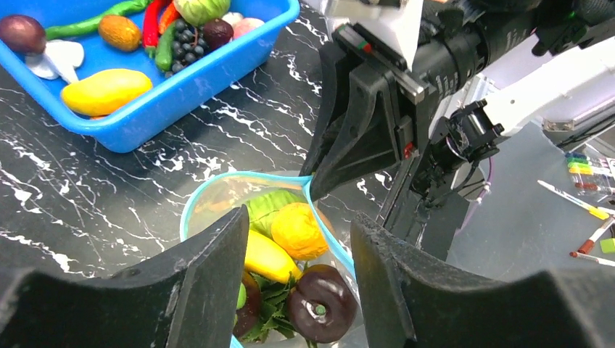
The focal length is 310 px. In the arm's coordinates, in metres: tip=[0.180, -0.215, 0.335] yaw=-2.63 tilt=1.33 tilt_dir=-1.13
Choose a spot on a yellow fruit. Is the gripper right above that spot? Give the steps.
Yellow fruit: at (270, 262)
Spot straight below the gripper: (253, 269)
Gap right in the image ≈ 0.014 m
Gap up in the image ≈ 0.005 m
Image right, in the arm's axes = (cos(yaw), sin(yaw)) = (cos(-2.63), sin(-2.63)) = (-0.872, -0.490)
Image up, in the arm's axes = (-sin(yaw), cos(yaw)) = (0.490, -0.872)
Move = gap right * image right + gap up * image up = 0.014 * (-0.872, -0.490) + 0.005 * (0.490, -0.872) = (-0.010, -0.011) m
Goal = tip + move = (0.180, -0.215) + (-0.010, -0.011) = (0.170, -0.226) m
Distance to move = sqrt((-0.010)^2 + (-0.011)^2) = 0.015 m
Lined up (within 0.02 m)? 0.015 < 0.02, so yes
